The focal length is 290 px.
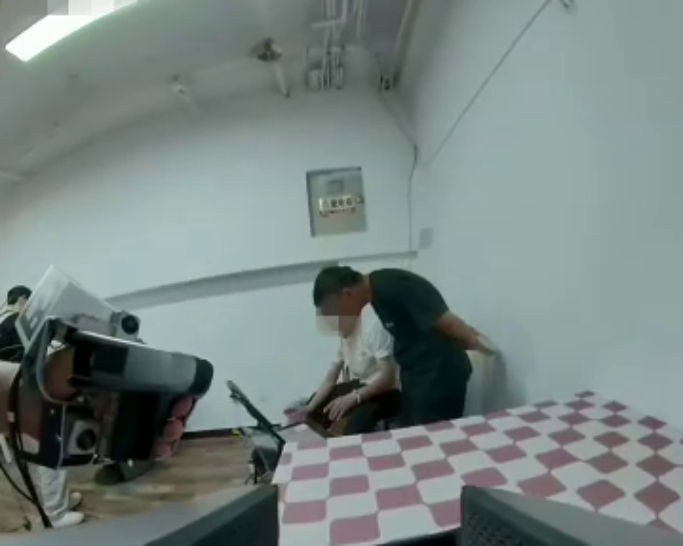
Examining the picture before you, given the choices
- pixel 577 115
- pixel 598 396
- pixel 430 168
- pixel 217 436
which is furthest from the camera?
pixel 217 436

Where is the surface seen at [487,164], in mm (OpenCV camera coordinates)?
(700, -564, 1330)

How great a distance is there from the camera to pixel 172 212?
2.430 metres

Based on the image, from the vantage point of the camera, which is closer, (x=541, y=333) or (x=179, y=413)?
(x=179, y=413)

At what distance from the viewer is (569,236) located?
823mm

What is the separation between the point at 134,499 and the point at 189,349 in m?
1.338

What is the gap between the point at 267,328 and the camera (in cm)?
244.6

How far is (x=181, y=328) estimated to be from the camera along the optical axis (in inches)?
95.94

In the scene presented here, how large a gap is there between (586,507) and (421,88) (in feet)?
8.255

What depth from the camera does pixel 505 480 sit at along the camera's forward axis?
1.289ft

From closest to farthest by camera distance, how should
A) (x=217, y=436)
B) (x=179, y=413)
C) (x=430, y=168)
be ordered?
(x=179, y=413) → (x=430, y=168) → (x=217, y=436)

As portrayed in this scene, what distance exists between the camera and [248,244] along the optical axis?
242.2cm

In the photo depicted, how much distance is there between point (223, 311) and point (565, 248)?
96.38 inches

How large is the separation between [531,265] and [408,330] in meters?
0.580

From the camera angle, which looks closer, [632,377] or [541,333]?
[632,377]

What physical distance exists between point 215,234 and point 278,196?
61.2 cm

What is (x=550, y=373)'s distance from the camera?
90.5cm

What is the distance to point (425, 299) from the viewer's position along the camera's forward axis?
1077mm

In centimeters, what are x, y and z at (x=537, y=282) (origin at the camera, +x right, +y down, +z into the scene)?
(77.8, 0.5, 101.2)

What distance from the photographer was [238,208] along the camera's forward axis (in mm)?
2432

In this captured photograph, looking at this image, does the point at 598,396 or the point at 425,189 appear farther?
the point at 425,189

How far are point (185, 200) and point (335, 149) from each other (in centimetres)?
134.2

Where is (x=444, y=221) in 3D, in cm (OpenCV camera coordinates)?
(69.0, -37.0, 192.9)
